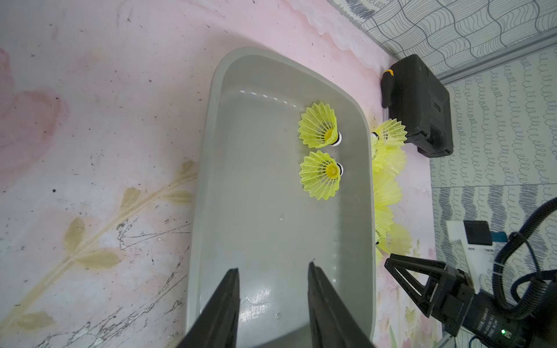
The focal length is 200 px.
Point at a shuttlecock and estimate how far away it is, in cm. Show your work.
Location: (320, 134)
Opposite edges: (316, 104), (321, 147)
Size in the image = √((321 − 316)² + (147 − 104)²) = 43 px
Actual size ≈ 6.2 cm
Depth = focal length × actual size / size in the image = 200 × 6.2 / 43 = 28.8 cm
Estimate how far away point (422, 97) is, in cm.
45.0
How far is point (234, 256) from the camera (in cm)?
23.1
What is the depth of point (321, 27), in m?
0.370
